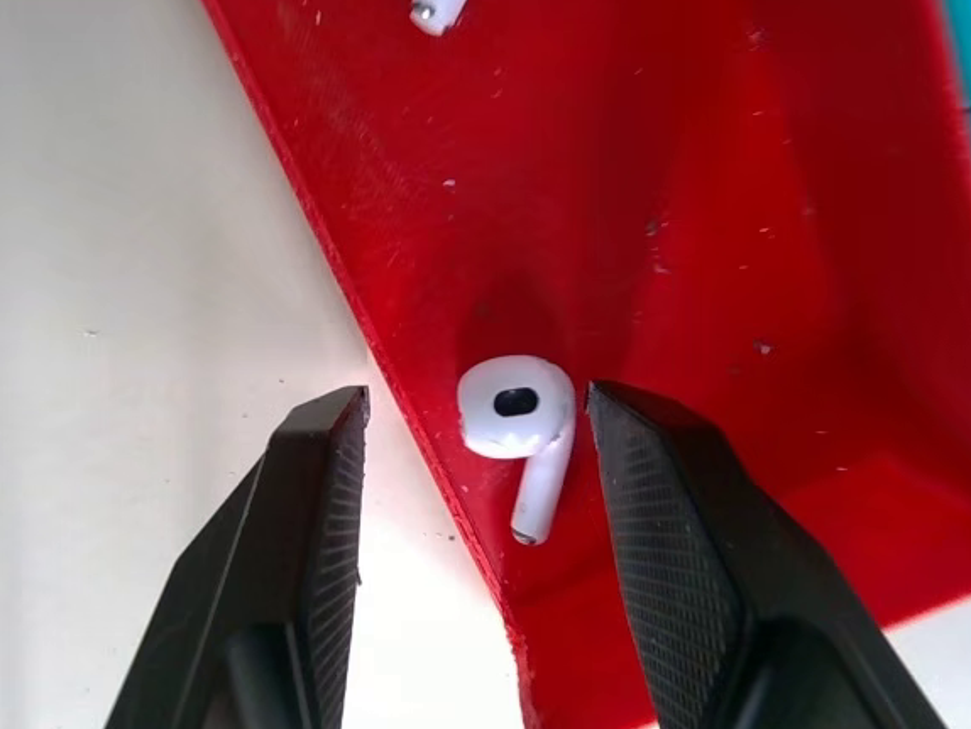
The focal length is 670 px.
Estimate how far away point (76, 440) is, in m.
0.122
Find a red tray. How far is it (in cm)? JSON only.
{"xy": [794, 198], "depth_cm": 10.9}
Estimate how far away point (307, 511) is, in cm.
6.8
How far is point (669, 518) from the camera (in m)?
0.071
